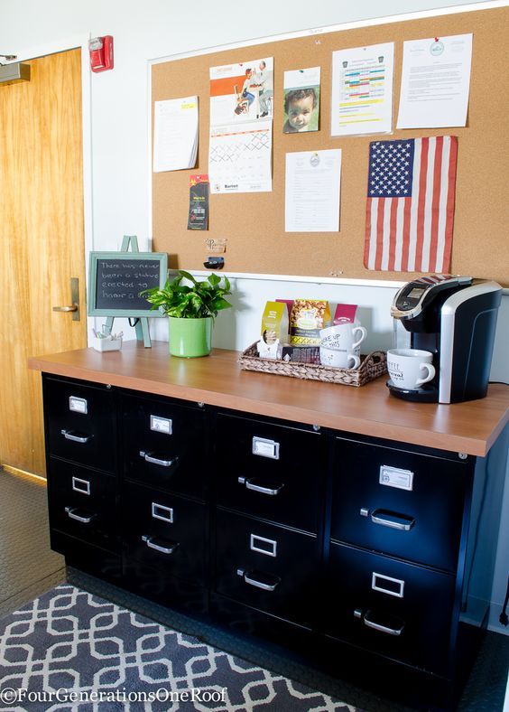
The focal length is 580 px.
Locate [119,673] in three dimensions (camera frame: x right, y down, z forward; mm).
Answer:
(-400, 940, 1729)

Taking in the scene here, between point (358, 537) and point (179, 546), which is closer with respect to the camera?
point (358, 537)

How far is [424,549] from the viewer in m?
1.42

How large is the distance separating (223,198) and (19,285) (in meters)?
1.35

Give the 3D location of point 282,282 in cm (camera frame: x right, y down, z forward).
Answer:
(10, -27, 218)

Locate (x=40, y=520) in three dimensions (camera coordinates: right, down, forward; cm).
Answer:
(-99, 76, 269)

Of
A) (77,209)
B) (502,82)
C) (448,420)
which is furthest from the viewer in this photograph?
(77,209)

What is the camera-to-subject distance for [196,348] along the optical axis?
2141 millimetres

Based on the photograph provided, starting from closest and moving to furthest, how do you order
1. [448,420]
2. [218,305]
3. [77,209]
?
[448,420] < [218,305] < [77,209]

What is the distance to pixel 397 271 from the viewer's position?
6.36ft

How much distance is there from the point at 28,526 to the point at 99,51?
210 cm

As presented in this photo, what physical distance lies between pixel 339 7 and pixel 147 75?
85cm

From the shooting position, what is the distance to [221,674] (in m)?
1.73

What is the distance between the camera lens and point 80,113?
8.63ft

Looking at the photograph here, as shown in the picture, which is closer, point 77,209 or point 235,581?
point 235,581

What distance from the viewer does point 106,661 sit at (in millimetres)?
1776

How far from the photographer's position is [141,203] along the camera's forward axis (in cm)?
250

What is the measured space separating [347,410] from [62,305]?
185 centimetres

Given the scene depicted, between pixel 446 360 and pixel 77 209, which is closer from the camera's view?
pixel 446 360

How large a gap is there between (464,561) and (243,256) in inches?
52.8

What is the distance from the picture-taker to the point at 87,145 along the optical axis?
2621mm

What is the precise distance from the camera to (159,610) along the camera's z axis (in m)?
2.03

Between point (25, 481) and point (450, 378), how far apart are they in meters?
2.44
